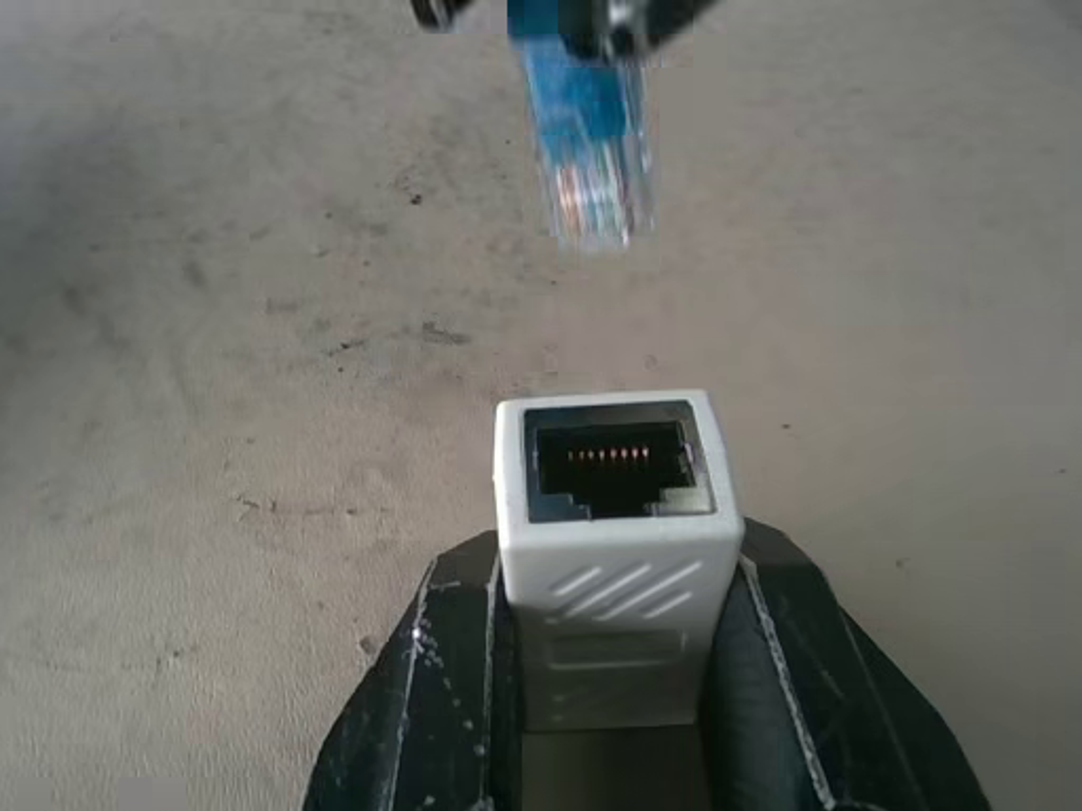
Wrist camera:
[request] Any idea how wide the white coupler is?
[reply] 2.1 cm
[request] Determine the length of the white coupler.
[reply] 3.5 cm
